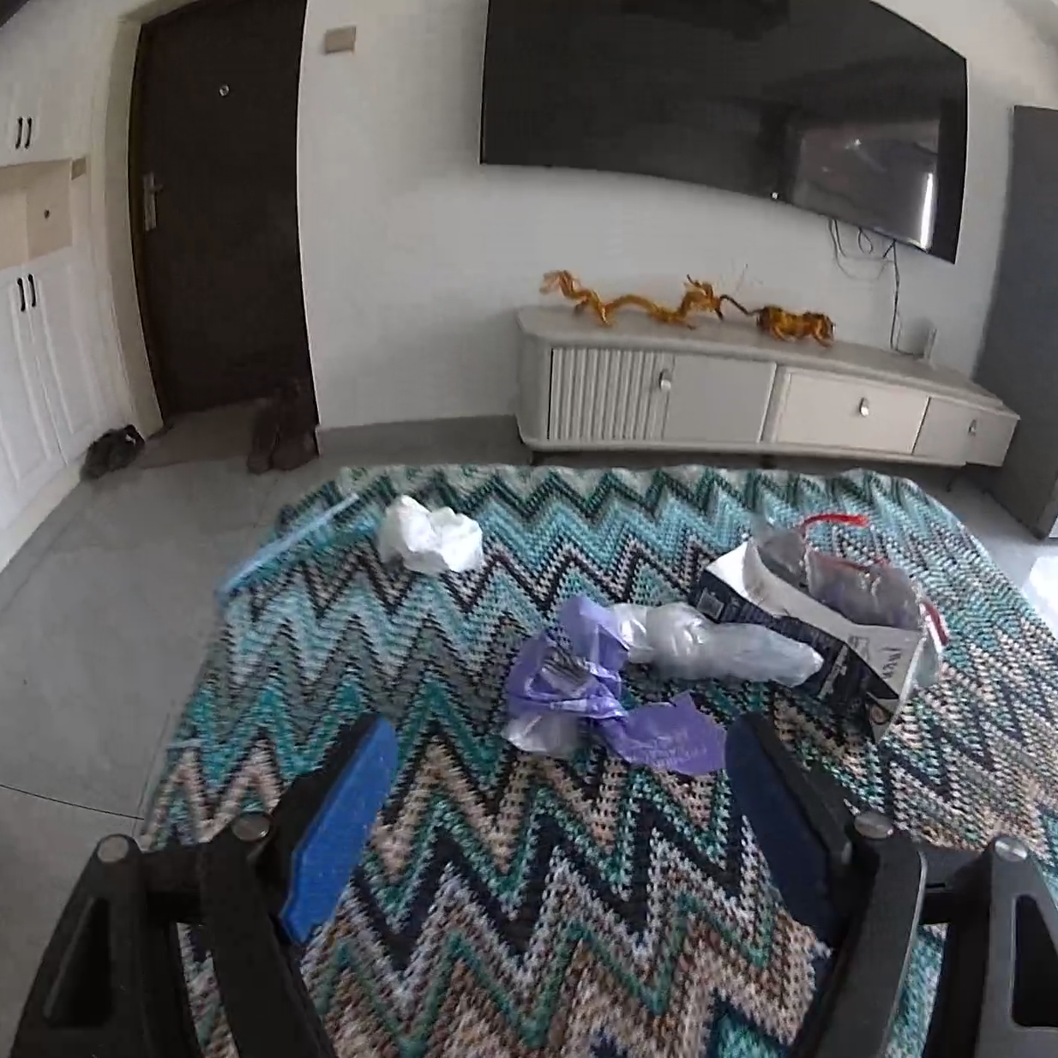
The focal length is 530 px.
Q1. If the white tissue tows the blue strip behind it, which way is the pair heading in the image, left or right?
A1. right

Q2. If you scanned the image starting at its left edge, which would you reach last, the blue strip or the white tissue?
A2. the white tissue

